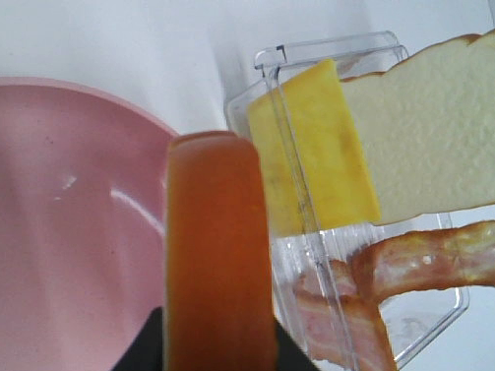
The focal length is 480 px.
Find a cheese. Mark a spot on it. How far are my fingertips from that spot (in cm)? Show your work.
Where the fingertips would meet: at (208, 342), depth ≈ 12.1 cm
Cheese: at (334, 169), depth ≈ 24.3 cm
Ahead = object depth − fingertip depth = 24.3 − 12.1 = 12.2 cm
Right of the fingertips ≈ 6.3 cm
Down from the fingertips ≈ -5.4 cm
Straight-line distance = √(ahead² + right² + down²) = √(12.2² + 6.3² + (-5.4)²) = 14.8 cm
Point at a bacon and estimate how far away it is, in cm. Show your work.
Location: (480, 253)
Edges: (433, 230), (442, 288)
Apparent size = √((442 − 433)² + (288 − 230)²) = 59 px
Actual size ≈ 4.2 cm
Distance = focal length × actual size ÷ apparent size = 480 × 4.2 ÷ 59 = 34.2 cm
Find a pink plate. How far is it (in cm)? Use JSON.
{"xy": [30, 182], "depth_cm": 21.7}
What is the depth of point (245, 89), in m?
0.307
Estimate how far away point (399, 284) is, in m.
0.369
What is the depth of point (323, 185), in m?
0.250
